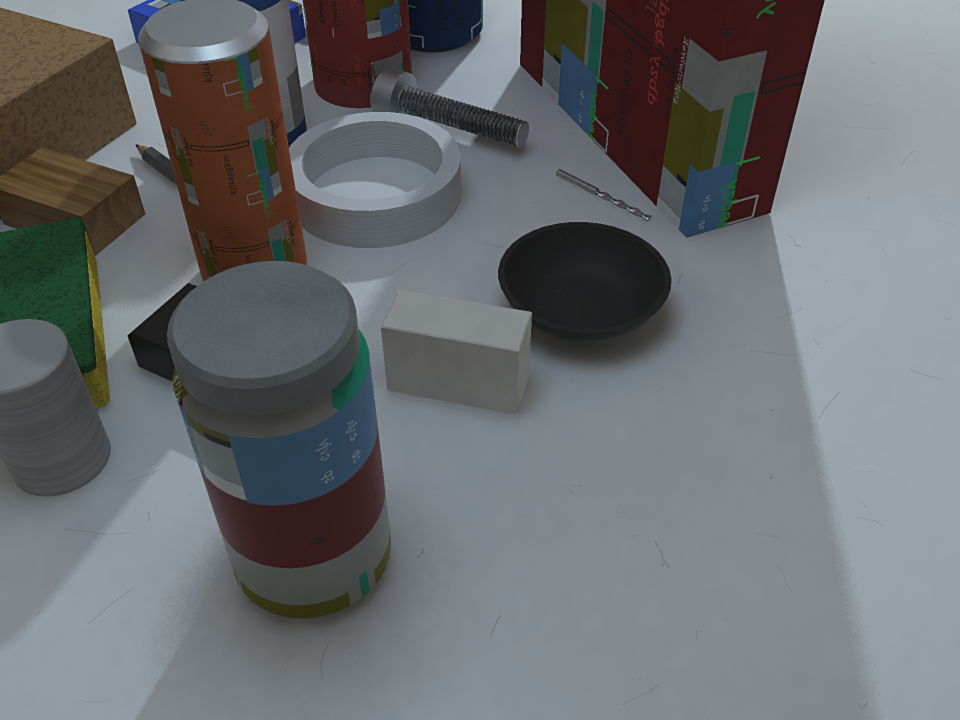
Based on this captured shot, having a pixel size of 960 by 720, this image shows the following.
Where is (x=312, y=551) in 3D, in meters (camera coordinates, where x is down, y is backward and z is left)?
(0.063, -0.321, 0.055)

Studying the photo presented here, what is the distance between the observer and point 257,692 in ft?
1.099

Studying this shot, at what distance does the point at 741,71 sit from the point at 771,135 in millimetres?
49

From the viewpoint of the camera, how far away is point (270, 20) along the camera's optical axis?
51.3 cm

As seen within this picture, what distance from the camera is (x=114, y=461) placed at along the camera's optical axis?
408 millimetres

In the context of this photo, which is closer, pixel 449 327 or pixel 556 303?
pixel 449 327

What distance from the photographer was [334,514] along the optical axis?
31.3cm

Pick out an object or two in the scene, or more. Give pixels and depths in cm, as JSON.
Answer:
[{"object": "block", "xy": [70, 196], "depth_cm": 49.9}]

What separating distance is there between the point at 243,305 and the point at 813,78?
478 millimetres

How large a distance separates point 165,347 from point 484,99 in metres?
0.286

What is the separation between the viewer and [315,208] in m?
0.501

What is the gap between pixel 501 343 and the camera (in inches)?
15.76

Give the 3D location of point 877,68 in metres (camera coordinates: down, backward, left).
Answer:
(-0.193, -0.642, -0.263)

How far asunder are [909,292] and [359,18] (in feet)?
1.113

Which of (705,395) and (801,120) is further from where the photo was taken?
(801,120)

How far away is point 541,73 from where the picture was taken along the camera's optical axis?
24.37 inches

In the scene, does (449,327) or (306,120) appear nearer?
(449,327)

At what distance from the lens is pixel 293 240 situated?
1.536 feet
